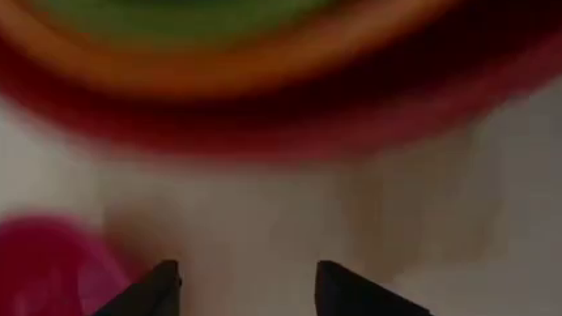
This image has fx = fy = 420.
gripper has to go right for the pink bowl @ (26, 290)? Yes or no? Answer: no
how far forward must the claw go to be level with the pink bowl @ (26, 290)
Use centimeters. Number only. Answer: 10.2
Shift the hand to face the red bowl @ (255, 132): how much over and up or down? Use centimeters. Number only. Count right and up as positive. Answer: (-0.2, 3.9)
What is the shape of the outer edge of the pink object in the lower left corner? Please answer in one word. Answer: Round
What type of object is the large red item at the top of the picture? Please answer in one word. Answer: Bowl
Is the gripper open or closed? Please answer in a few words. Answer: The gripper is open.
